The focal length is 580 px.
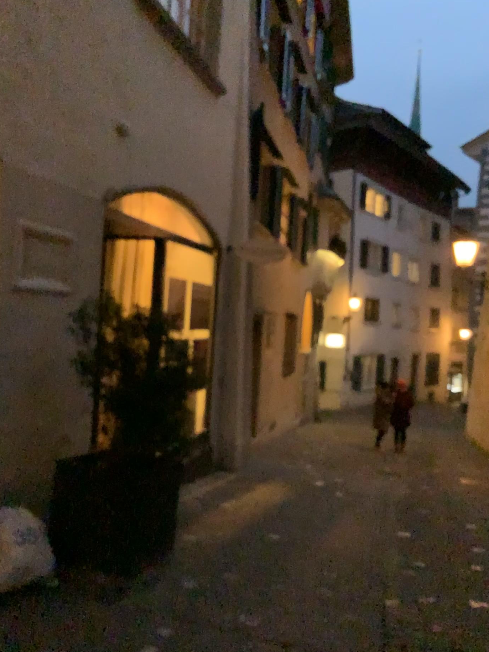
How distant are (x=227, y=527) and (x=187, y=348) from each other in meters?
1.51

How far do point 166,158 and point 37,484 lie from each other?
109 inches

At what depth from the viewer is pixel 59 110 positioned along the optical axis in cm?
351

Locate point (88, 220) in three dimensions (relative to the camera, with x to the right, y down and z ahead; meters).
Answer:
(-1.06, -0.72, 3.94)

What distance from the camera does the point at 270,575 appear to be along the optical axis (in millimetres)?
3588

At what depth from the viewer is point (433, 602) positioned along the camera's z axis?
342 centimetres

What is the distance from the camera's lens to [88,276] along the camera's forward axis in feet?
13.1

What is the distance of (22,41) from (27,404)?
2.04 m

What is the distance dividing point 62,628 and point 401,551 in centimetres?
263

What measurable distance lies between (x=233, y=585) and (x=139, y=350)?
1488mm

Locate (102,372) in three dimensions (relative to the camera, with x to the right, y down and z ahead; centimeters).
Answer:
(-88, 29, 358)

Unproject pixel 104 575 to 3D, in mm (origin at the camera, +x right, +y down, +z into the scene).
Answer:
(-793, 1415, 3281)

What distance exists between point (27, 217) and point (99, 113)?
1103 millimetres

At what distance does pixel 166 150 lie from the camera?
4.83 metres

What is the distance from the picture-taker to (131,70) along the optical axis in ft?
14.2

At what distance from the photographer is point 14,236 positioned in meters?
3.19

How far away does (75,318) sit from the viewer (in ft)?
12.3

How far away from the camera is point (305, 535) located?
4482 millimetres
